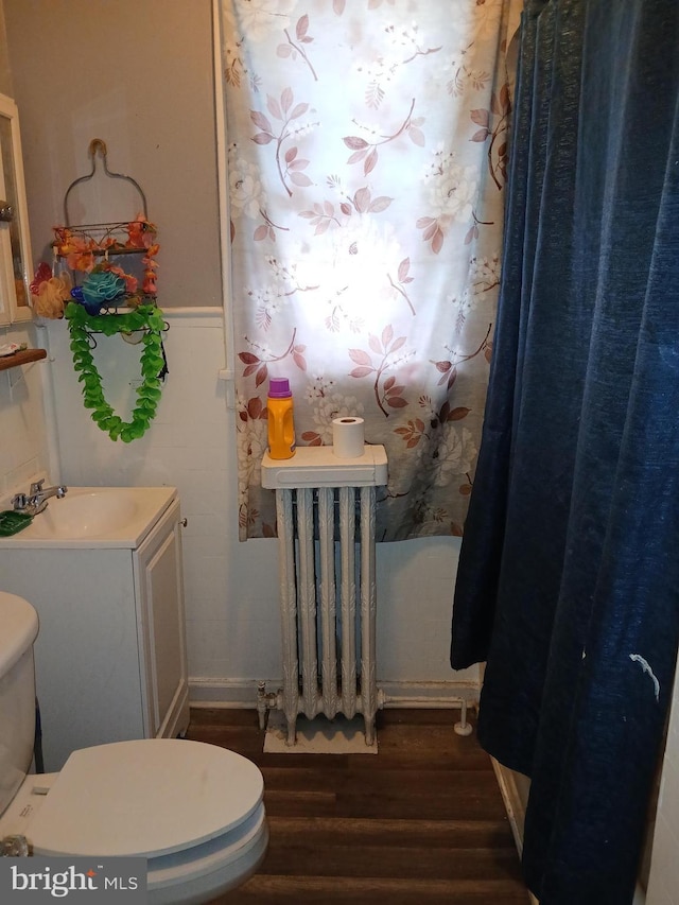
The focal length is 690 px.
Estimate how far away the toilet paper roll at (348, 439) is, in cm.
196.2
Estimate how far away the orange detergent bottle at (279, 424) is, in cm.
196.6
